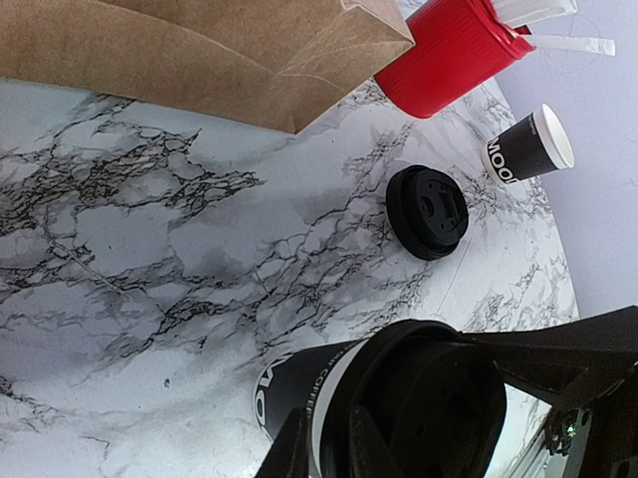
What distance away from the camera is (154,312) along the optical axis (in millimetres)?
170

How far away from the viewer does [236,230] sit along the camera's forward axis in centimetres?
21.0

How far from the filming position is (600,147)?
475 mm

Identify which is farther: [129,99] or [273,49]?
[129,99]

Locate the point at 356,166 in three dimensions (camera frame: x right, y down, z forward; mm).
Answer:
(27, -67, 279)

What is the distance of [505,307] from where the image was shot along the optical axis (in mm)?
360

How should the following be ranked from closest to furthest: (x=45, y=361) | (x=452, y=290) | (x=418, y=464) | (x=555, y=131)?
(x=418, y=464) < (x=45, y=361) < (x=452, y=290) < (x=555, y=131)

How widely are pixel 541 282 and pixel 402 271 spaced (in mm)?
312

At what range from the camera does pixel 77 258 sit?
152 millimetres

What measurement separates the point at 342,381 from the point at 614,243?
0.678 metres

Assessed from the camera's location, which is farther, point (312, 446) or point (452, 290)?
point (452, 290)

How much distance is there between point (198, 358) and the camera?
177mm

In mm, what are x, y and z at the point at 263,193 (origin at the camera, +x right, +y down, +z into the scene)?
(-42, -36, 226)

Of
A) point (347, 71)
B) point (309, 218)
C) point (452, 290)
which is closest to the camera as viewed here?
point (347, 71)

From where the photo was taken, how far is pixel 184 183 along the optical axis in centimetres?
19.8

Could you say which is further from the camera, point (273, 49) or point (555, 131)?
point (555, 131)

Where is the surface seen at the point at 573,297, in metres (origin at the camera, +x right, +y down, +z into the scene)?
(0.477, 0.099, 0.520)

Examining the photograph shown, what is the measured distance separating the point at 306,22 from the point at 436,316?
0.253 meters

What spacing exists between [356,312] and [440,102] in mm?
240

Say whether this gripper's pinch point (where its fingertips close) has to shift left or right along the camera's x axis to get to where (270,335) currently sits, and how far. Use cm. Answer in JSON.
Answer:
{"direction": "left", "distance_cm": 3.5}

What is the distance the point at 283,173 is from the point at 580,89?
2.079ft

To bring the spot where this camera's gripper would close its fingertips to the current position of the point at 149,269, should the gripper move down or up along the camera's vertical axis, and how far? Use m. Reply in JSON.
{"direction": "up", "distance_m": 0.039}

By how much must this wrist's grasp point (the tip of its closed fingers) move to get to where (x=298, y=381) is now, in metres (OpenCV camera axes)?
(-0.012, 0.004, 0.040)

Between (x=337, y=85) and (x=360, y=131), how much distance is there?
9.6cm

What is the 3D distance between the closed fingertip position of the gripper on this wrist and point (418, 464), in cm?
3.5

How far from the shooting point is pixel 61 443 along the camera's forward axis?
0.121 metres

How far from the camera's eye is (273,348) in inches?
7.99
